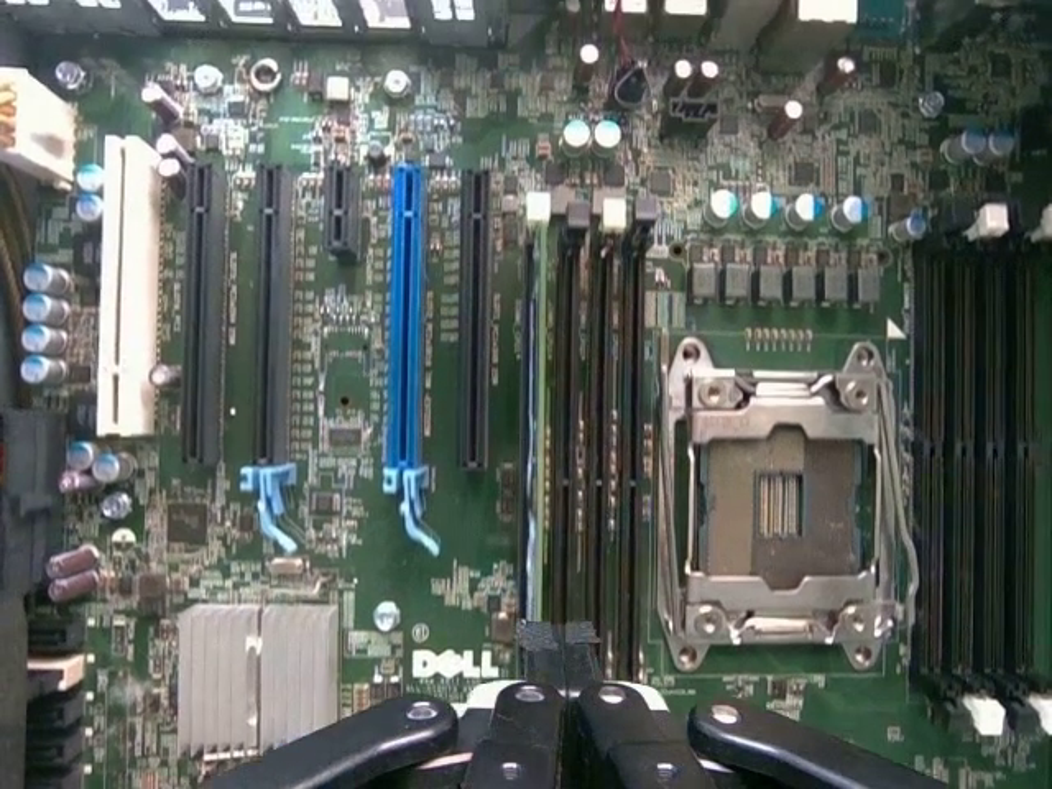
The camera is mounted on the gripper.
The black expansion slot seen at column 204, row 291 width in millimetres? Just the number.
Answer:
12
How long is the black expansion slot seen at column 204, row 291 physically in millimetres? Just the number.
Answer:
89
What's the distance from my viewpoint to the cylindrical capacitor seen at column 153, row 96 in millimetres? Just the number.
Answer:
189
